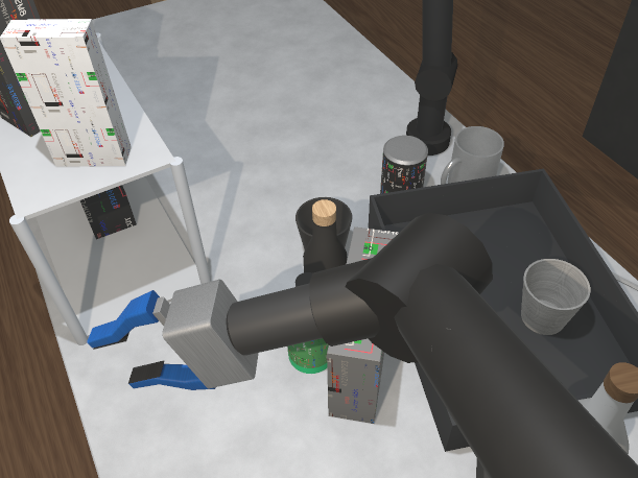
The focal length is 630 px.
Which one is closer up, the cup at [553, 291] or the box at [68, 90]?
A. the cup
B. the box
B.
Depth to the spot at pixel [415, 167], please.
A. 1029 millimeters
B. 621 millimeters
A.
What's nearer the camera in this picture, the spot at pixel [8, 325] or the spot at pixel [414, 186]?
A. the spot at pixel [8, 325]
B. the spot at pixel [414, 186]
B.
